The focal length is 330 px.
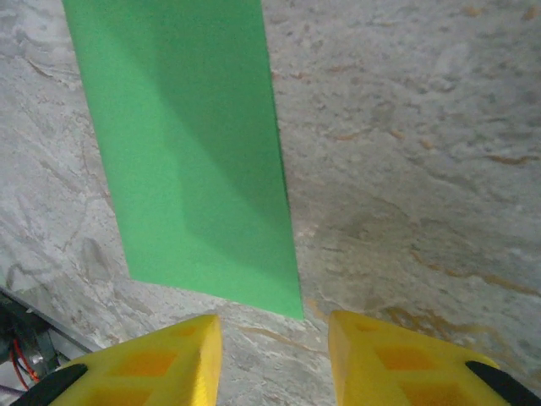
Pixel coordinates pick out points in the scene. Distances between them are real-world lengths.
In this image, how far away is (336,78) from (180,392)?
0.076 m

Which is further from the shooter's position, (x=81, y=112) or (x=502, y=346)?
(x=81, y=112)

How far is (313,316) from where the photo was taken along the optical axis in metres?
0.108

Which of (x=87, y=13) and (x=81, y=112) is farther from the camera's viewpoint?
(x=81, y=112)

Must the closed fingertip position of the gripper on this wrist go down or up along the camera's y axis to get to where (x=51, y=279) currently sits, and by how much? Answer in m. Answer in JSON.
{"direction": "down", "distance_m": 0.024}

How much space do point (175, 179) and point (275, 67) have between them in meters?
0.062

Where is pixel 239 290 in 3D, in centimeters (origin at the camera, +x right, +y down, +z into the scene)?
(-1.2, 3.3, 12.6)

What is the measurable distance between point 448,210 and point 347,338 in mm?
37

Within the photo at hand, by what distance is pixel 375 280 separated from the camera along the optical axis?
0.091m

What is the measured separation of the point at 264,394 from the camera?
136 millimetres

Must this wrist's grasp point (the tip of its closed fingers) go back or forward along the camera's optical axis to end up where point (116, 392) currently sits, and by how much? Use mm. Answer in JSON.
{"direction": "back", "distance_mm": 35}

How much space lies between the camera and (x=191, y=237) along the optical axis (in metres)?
0.134

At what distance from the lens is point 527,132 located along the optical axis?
63 mm

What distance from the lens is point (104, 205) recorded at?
0.557ft

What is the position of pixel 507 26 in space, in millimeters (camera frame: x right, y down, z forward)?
(44, -33, 60)

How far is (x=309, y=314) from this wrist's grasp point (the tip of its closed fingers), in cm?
1.9

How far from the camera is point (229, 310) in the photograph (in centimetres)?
13.4

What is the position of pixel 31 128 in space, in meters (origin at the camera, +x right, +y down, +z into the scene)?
(-0.144, -0.045, 0.197)

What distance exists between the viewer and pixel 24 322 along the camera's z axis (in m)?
0.313

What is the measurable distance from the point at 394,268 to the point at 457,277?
0.015m

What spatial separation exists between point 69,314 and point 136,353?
230 millimetres

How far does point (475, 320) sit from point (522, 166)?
0.038 m

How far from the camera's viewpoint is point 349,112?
0.269ft

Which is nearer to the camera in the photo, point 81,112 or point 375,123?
point 375,123

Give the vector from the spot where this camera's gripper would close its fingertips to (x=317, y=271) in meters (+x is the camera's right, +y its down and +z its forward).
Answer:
(0.013, -0.014, 0.009)

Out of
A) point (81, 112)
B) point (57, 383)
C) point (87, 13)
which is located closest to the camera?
point (57, 383)

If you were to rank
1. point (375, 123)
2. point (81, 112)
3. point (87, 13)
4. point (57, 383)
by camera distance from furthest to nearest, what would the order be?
point (81, 112)
point (87, 13)
point (375, 123)
point (57, 383)
